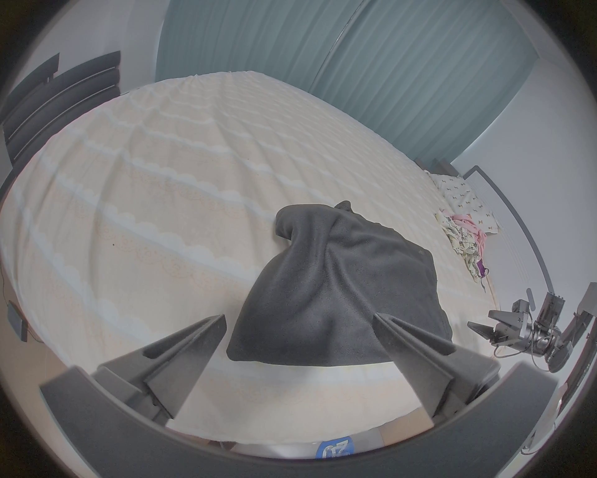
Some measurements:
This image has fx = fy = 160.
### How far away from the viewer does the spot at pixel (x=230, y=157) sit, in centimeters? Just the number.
20.7

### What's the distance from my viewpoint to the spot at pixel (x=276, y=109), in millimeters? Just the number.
407

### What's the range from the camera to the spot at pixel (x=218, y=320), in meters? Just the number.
0.080

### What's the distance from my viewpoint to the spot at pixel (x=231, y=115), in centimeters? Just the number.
28.1

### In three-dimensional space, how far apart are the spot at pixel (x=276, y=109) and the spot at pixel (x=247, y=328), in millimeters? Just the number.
549

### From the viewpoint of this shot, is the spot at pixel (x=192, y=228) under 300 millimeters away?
yes

